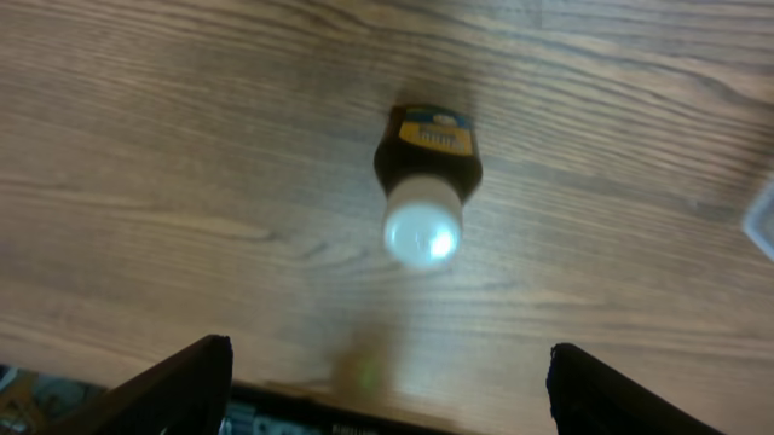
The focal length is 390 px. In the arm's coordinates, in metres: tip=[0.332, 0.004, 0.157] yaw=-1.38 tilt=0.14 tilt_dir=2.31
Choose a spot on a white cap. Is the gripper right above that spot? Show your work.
White cap: at (423, 215)
Going straight down, the gripper lands at: (404, 235)
Gap right in the image ≈ 0.007 m
Gap up in the image ≈ 0.009 m
Image right, in the arm's axes = (cos(yaw), sin(yaw)) = (cos(-1.38), sin(-1.38)) = (0.190, -0.982)
Image up, in the arm's axes = (-sin(yaw), cos(yaw)) = (0.982, 0.190)
Move = gap right × image right + gap up × image up = 0.007 × (0.190, -0.982) + 0.009 × (0.982, 0.190) = (0.010, -0.005) m
Target = tip + move = (0.332, 0.004) + (0.010, -0.005) = (0.342, -0.001) m
Length of the move = √(0.010² + (-0.005)²) = 0.011 m
Lined up (within 0.02 m)? 0.011 < 0.02, so yes
